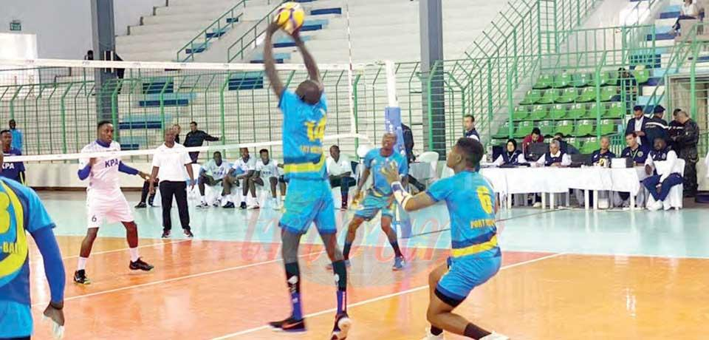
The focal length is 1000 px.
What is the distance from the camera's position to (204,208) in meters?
19.8

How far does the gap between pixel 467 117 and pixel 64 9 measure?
16.5m

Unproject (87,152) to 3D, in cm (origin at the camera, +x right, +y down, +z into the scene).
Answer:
(-279, -18, 1040)

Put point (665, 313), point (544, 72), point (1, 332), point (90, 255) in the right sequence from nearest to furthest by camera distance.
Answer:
point (1, 332)
point (665, 313)
point (90, 255)
point (544, 72)

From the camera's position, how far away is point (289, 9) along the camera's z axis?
6828mm

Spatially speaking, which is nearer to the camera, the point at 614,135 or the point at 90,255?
the point at 90,255

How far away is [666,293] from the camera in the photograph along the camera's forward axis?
29.1 feet

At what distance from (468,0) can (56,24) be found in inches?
476

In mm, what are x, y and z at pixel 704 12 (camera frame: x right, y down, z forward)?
(7130, -3215, 20312)

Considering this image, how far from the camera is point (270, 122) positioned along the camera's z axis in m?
22.5

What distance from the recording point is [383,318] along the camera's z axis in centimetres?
810

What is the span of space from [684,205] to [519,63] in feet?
20.9

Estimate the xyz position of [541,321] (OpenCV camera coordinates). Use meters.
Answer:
(1.47, 1.18, 7.80)

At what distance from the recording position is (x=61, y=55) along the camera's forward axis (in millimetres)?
29203

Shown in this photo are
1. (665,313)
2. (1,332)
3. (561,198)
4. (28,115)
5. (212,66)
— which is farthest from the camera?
(28,115)

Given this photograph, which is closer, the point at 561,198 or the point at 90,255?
the point at 90,255

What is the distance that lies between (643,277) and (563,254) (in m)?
1.89

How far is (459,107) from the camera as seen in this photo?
2167cm

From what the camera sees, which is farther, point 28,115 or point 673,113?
point 28,115

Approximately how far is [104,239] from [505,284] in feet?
24.2

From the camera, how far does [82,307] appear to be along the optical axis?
907cm

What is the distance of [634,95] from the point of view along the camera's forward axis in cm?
2044

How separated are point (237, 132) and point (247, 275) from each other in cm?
1296
